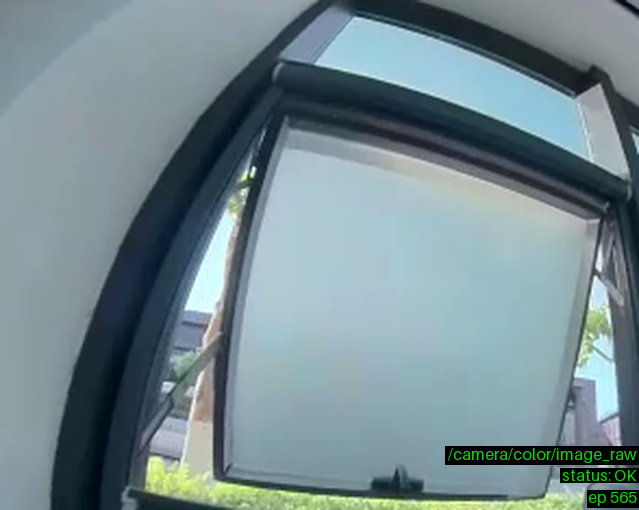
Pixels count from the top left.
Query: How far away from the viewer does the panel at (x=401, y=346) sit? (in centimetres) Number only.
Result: 67.7
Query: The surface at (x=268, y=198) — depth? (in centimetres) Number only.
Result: 76.4
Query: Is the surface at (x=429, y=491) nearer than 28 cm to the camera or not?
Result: no
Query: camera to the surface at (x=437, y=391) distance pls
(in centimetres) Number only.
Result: 64.7
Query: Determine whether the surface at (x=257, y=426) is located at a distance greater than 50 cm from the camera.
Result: yes
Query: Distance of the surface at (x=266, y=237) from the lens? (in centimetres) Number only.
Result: 75.3
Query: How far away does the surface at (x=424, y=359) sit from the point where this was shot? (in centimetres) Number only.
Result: 66.6
